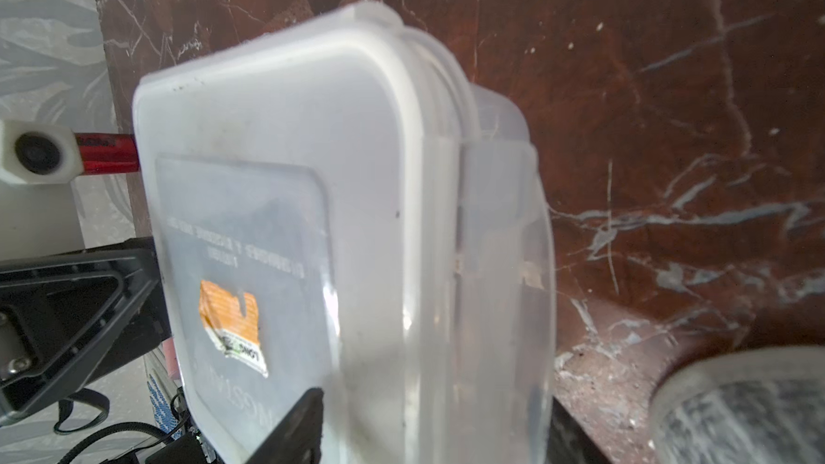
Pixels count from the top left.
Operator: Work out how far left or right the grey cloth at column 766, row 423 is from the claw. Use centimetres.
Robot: right by 9.1
